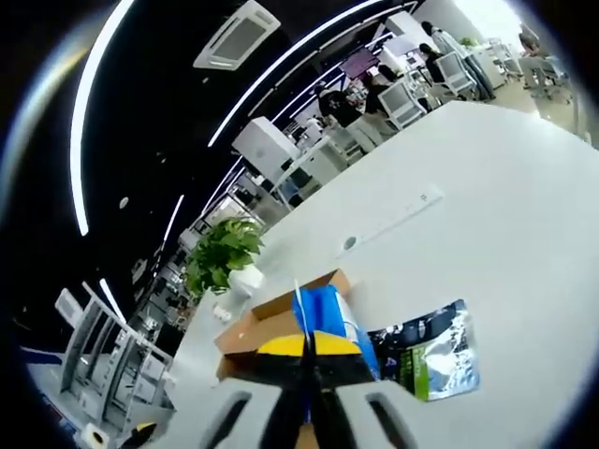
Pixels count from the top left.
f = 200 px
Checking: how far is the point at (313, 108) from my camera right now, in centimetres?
The camera is 558.6 cm from the point at (313, 108).
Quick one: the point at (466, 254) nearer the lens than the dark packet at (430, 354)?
nope
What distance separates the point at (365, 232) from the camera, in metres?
0.466 m, roughly.
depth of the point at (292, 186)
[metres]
Estimated at 4.536 m.
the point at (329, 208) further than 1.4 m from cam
nope
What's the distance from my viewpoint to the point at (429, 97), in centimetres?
221.3 cm or so.
